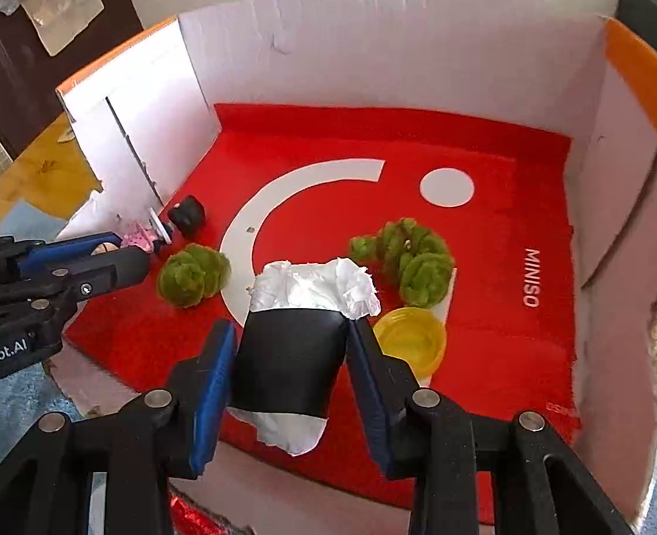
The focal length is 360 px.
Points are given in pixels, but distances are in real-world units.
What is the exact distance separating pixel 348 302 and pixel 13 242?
0.554ft

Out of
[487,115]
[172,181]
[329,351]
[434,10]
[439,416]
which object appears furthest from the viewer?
[172,181]

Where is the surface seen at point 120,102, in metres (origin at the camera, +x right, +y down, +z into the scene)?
(-0.125, -0.099, 0.177)

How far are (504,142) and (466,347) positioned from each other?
0.13 meters

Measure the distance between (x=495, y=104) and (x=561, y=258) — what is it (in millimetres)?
95

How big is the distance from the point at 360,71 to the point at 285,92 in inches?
2.28

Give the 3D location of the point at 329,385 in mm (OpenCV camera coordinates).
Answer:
(1, 36, 108)

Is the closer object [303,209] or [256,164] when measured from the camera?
[303,209]

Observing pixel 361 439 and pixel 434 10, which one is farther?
pixel 434 10

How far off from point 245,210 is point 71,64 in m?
1.34

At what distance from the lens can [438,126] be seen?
209mm

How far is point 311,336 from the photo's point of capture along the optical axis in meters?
0.11

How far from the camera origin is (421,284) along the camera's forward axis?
146 mm

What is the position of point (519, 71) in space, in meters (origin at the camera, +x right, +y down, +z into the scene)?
(0.110, -0.104, 0.160)

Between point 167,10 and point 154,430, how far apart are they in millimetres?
1626

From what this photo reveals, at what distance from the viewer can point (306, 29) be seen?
0.19 meters

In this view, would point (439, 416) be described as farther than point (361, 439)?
No

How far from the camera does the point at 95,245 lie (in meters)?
0.16

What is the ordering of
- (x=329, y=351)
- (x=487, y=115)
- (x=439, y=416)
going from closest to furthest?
1. (x=439, y=416)
2. (x=329, y=351)
3. (x=487, y=115)

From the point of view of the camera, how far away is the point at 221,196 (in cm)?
22.9

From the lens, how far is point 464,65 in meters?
0.17

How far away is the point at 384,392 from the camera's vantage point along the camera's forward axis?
0.08m

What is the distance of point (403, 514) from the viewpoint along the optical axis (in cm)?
10.5
